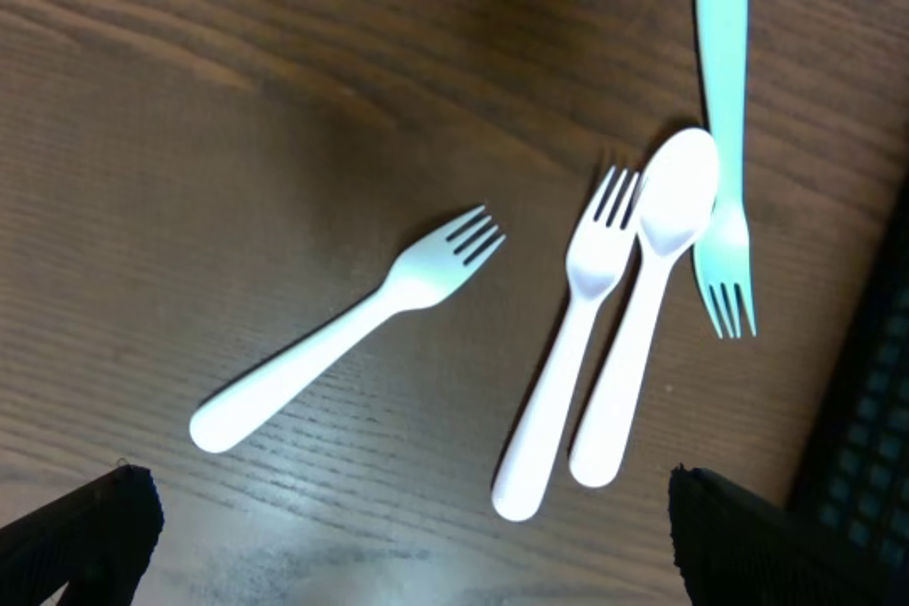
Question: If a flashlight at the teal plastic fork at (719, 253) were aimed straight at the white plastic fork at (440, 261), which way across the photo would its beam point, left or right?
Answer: left

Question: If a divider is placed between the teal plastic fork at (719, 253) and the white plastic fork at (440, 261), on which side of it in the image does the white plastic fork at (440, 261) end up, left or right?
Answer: left

